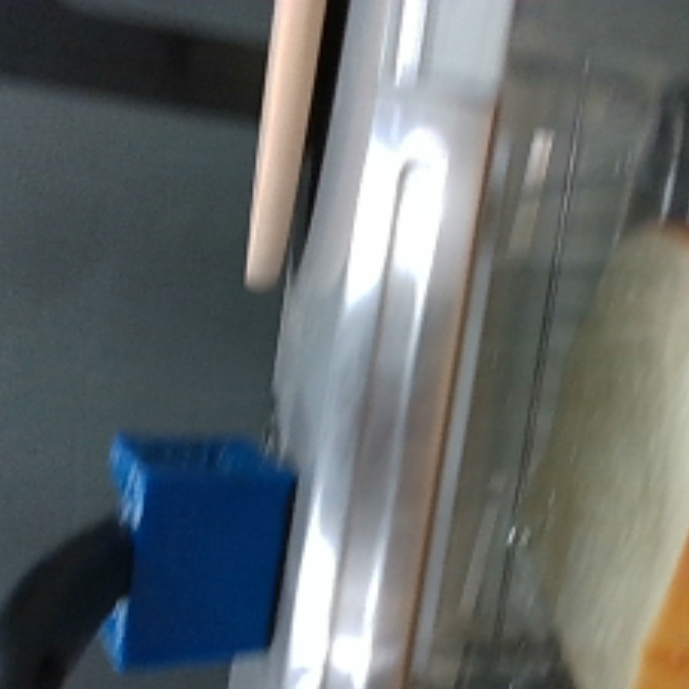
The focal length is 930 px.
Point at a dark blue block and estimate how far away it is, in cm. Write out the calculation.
Position in the image: (202, 501)
Opposite edges: (195, 662), (203, 440)
Size in the image = √((203 - 195)² + (662 - 440)²) = 222 px
Real size ≈ 6.0 cm
Distance = focal length · real size / size in the image = 930 · 6.0 / 222 = 25.1 cm
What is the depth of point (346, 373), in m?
0.150
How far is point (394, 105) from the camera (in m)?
0.151
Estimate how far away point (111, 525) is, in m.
0.233
